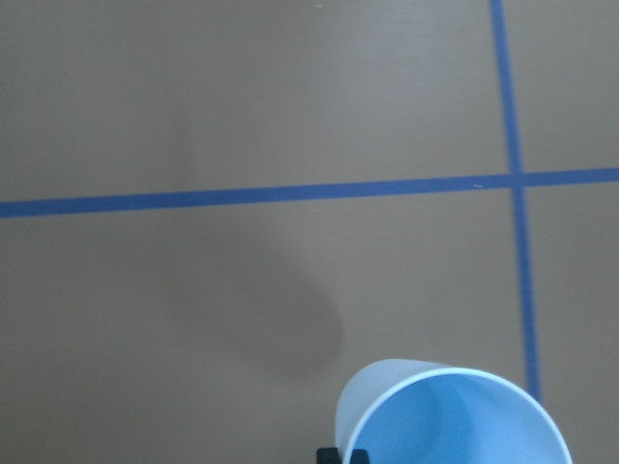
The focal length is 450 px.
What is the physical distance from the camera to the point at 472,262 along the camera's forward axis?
311 mm

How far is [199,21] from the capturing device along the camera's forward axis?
30.1cm

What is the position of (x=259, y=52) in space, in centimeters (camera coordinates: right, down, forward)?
(-3.4, -12.3, 30.4)

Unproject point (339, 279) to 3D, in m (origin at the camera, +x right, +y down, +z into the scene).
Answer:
(0.020, 0.031, 0.300)

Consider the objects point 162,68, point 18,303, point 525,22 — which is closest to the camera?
point 18,303

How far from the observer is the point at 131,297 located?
0.927 ft

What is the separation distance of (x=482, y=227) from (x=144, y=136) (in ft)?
0.774

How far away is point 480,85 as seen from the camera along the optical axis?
320mm

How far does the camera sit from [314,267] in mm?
298

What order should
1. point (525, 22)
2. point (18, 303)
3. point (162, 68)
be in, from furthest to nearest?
point (525, 22) → point (162, 68) → point (18, 303)

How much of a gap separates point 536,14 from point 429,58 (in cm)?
9.1

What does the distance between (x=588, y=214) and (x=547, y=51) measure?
0.403 feet

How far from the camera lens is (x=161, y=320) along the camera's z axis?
28.4cm

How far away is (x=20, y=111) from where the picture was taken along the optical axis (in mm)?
282

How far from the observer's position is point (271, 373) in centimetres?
29.0

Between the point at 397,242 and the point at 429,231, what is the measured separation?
2.4 cm

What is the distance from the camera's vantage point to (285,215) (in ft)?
0.980

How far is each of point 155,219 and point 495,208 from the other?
232 mm

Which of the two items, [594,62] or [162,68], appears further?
[594,62]

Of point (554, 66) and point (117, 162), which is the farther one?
point (554, 66)

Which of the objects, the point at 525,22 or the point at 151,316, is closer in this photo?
the point at 151,316

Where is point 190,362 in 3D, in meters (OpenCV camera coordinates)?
(-0.076, 0.081, 0.285)

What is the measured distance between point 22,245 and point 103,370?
0.303 feet
